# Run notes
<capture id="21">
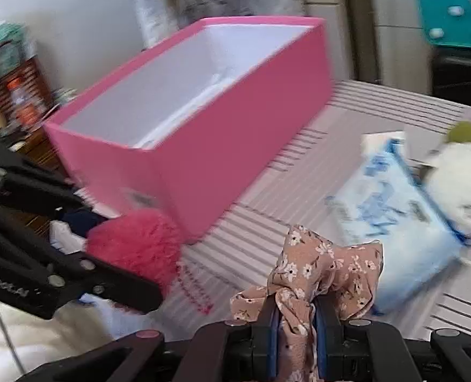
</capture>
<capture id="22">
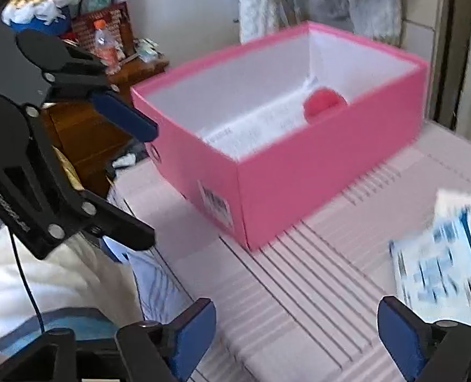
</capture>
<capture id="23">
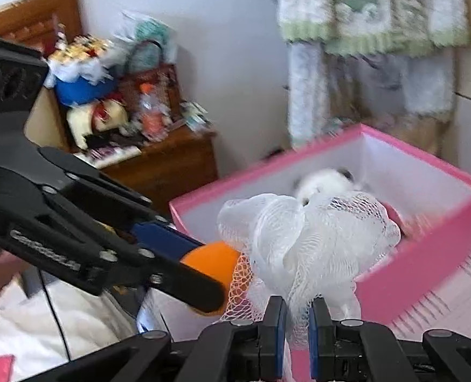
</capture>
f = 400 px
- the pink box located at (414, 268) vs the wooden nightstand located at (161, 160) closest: pink box
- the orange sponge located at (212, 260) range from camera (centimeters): 22.0
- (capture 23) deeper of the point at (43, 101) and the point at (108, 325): point at (43, 101)
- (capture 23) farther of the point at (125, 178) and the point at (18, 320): point at (125, 178)
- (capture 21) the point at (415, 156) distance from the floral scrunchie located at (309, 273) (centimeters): 30.2
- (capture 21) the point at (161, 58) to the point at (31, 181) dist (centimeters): 34.7
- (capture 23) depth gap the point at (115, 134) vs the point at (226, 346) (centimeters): 114.6
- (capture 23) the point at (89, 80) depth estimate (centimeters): 114.9
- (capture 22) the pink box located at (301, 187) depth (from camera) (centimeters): 37.4
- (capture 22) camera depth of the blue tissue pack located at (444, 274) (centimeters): 27.7
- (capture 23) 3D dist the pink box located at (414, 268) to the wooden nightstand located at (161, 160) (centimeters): 96.6
